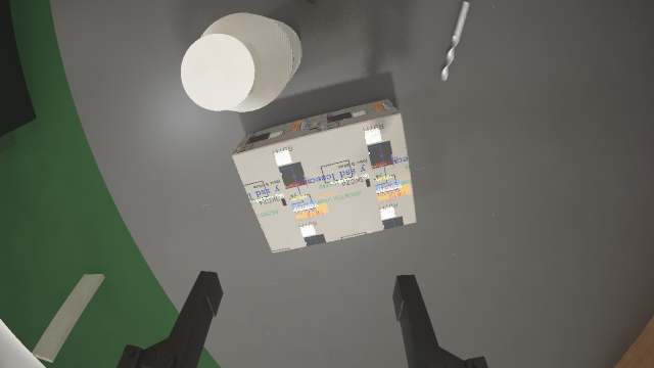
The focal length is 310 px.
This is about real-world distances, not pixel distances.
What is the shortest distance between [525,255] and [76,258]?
2238mm

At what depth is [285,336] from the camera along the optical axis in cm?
36.6

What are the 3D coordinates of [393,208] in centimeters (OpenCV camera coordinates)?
(4.9, 1.8, 22.5)

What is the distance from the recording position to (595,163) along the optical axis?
25.9 centimetres

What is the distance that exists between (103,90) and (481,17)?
32.4 cm

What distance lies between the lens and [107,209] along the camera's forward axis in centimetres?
134.4

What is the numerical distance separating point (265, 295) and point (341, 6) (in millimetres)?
295

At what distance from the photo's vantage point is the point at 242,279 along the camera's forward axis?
1.043 feet

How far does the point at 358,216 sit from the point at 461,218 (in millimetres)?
123

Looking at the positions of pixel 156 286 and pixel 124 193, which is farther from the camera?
pixel 156 286

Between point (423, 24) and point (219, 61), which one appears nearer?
point (219, 61)

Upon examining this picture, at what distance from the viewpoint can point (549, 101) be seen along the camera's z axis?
0.756 feet

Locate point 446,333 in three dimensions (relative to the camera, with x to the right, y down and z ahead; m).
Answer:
(0.164, 0.206, 0.375)

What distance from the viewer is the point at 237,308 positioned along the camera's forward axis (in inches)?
13.40

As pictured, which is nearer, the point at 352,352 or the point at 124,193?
the point at 124,193

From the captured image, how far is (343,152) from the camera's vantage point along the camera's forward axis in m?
0.205

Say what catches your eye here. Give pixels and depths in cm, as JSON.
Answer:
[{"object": "bottle", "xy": [237, 63], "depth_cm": 10.6}, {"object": "box", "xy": [328, 176], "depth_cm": 21.3}]

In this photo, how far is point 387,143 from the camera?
20.2cm
